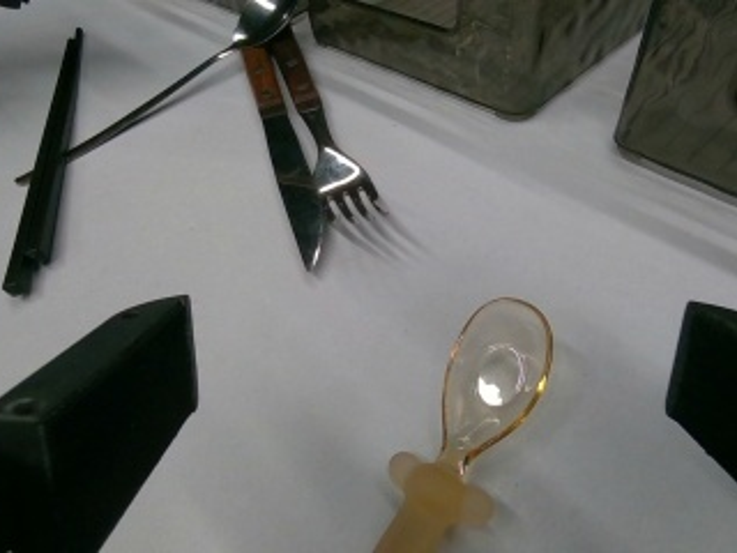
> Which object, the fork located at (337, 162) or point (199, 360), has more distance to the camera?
fork located at (337, 162)
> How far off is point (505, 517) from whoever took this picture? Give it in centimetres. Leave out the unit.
12.1
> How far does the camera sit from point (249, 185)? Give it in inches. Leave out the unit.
8.6
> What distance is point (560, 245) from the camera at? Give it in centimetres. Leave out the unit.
17.2
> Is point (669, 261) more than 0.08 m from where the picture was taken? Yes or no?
yes
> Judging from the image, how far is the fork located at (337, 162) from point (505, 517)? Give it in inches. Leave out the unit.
5.8
